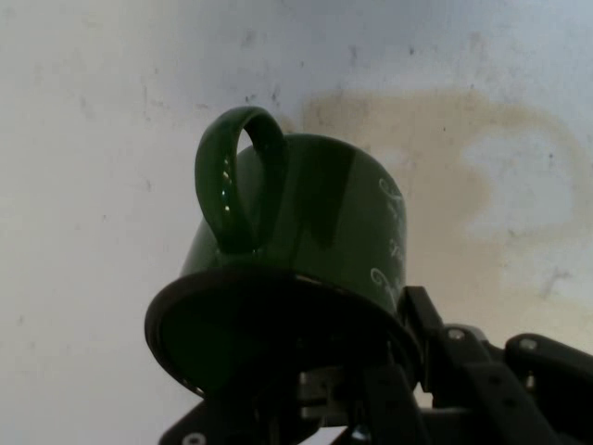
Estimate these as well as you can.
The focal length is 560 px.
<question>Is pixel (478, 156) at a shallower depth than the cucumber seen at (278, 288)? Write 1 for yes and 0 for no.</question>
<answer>The camera can't see the cucumber from here.</answer>
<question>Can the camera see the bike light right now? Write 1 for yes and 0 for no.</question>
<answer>0</answer>
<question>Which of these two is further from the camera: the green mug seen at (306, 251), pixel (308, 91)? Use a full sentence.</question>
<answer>Given the green mug seen at (306, 251) and pixel (308, 91), the farther one from the lens is pixel (308, 91).</answer>
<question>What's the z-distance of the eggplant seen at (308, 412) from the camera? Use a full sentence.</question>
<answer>This image doesn't seem to have an eggplant in it.</answer>
